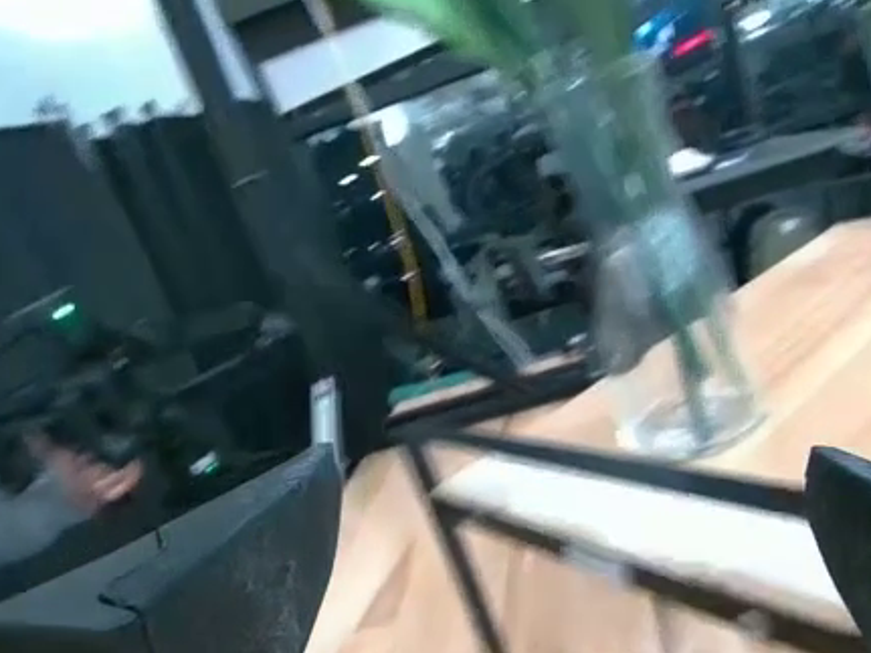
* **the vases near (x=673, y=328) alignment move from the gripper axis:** 5cm to the right, then 2cm down
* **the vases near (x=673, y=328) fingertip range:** 15cm
